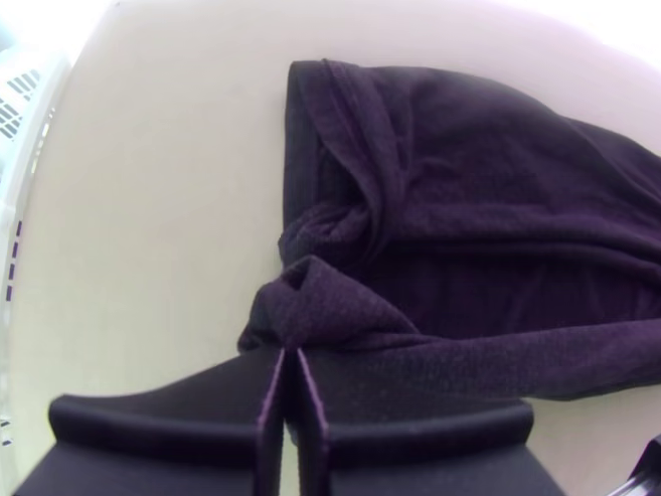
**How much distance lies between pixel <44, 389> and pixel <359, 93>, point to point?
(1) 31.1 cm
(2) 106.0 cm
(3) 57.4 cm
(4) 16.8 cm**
1

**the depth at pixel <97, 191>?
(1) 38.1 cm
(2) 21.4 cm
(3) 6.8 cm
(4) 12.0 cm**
2

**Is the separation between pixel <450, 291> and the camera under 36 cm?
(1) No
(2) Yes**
2

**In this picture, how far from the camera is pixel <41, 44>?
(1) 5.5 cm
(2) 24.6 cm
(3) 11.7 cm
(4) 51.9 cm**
2

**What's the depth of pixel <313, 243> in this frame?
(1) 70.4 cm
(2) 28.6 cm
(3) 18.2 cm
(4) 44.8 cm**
3

